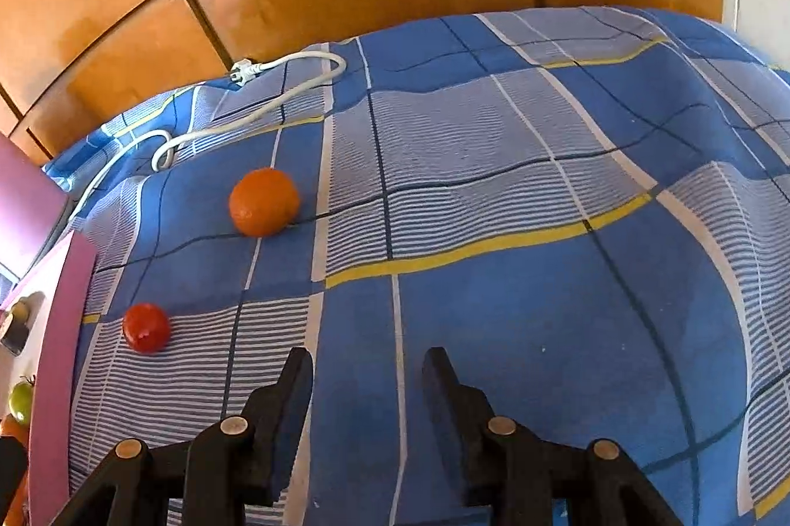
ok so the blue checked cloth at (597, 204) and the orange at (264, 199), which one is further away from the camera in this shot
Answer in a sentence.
The orange lies farther out.

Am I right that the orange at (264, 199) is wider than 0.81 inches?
yes

